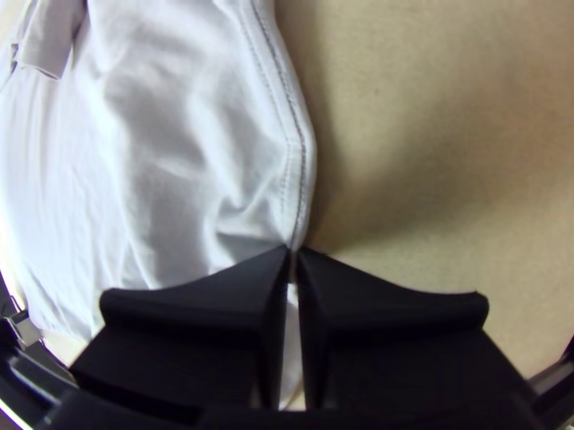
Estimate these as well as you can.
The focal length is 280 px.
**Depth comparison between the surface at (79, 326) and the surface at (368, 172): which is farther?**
surface at (79, 326)

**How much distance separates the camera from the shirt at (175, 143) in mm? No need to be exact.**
118

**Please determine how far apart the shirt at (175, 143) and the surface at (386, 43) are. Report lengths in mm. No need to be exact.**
102

